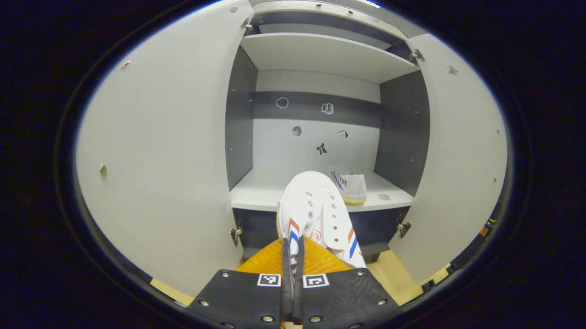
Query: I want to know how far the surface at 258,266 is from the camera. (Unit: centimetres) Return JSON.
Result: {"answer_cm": 7.9}
